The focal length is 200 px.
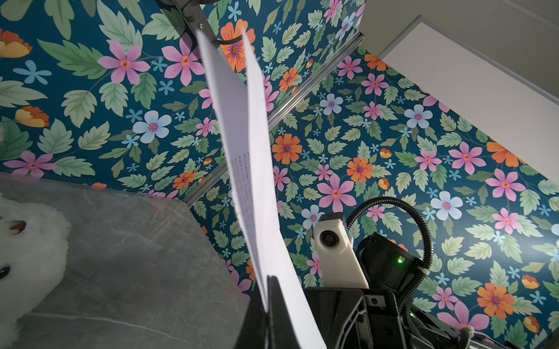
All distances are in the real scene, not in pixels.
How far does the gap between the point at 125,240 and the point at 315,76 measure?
0.823 m

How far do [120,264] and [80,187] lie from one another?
192 mm

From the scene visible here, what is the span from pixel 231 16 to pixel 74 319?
541 mm

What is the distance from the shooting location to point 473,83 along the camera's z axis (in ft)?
2.591

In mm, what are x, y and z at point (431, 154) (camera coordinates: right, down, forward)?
(572, -71, 692)

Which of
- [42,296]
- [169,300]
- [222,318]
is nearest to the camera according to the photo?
[42,296]

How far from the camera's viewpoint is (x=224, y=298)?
1.832 ft

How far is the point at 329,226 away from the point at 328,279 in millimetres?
57

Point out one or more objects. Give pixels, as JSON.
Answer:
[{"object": "paper", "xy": [254, 169]}]

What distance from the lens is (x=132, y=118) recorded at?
1.380 ft

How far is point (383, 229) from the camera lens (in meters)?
0.669

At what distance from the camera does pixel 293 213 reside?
2.383ft

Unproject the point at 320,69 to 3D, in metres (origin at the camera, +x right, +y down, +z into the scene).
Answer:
(0.209, -0.419, 0.818)

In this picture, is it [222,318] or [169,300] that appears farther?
[222,318]

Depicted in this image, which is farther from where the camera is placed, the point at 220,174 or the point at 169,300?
the point at 220,174

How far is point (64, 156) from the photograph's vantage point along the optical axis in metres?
0.374

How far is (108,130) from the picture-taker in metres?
0.401

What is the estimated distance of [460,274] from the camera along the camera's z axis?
1.982ft
